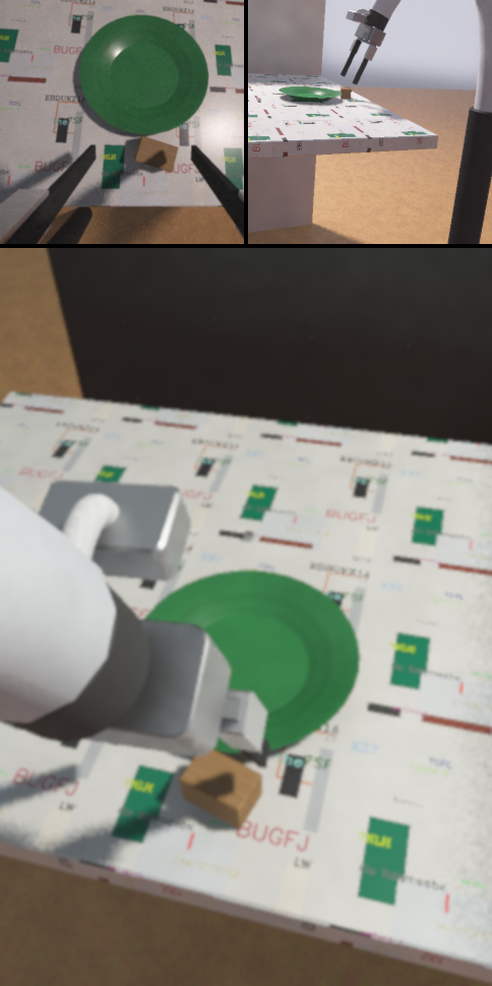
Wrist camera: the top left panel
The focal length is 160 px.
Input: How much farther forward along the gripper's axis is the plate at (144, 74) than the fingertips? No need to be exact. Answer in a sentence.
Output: Counting only the direction the gripper points, the plate at (144, 74) is ahead of the jaw tips by 9 cm.
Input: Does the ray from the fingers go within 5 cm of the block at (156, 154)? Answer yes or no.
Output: yes
